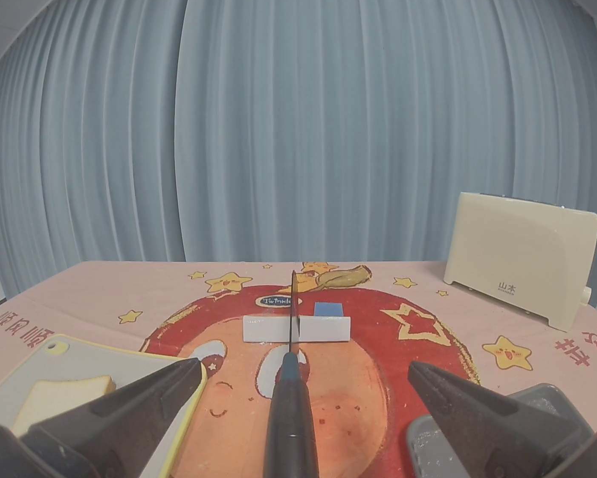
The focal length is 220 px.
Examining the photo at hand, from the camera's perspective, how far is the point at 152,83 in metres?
0.807

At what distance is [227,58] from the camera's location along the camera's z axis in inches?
30.72

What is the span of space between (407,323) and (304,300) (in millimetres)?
145

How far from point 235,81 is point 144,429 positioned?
1.094 meters

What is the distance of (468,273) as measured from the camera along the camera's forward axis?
0.296 metres

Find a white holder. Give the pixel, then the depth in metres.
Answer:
(263, 327), 0.225 metres

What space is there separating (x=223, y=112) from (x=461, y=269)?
976mm

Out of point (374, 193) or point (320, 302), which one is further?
point (374, 193)

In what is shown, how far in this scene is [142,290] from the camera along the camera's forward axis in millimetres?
341

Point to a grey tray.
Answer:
(446,473)

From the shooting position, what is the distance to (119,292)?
33.1 cm

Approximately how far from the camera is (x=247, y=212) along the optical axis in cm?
97.7

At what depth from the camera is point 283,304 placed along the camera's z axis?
0.993 feet

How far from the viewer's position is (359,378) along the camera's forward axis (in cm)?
17.0

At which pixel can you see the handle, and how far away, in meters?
(290,439), 0.074 meters

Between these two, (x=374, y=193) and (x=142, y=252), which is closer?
(x=374, y=193)

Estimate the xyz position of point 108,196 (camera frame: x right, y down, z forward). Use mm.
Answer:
(-1006, -238, 956)

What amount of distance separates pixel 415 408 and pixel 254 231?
3.046 ft

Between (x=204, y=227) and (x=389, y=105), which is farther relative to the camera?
(x=204, y=227)

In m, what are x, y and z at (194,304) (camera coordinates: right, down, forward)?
(-0.155, 0.095, 0.304)
